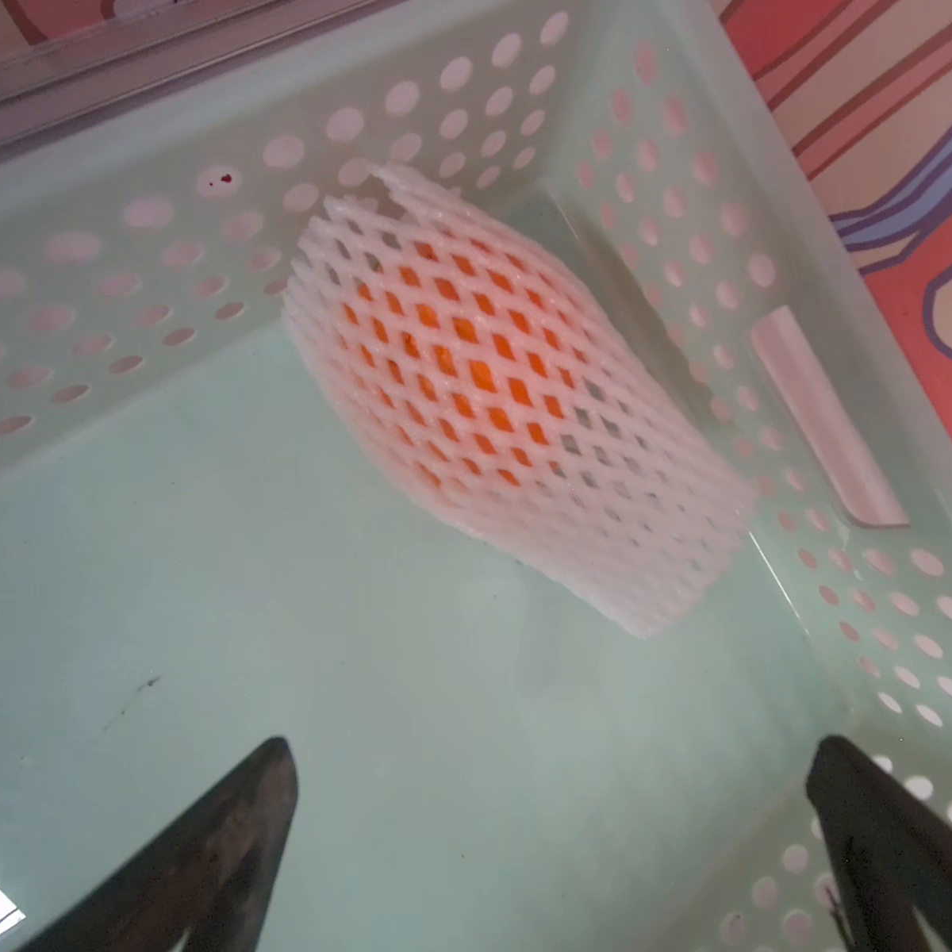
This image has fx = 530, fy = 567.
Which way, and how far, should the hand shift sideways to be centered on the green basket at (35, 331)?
11.1 centimeters left.
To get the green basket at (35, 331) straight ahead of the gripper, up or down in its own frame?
Up.
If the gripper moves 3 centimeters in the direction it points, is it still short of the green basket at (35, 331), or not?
Yep.
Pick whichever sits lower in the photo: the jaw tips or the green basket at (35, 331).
The jaw tips.
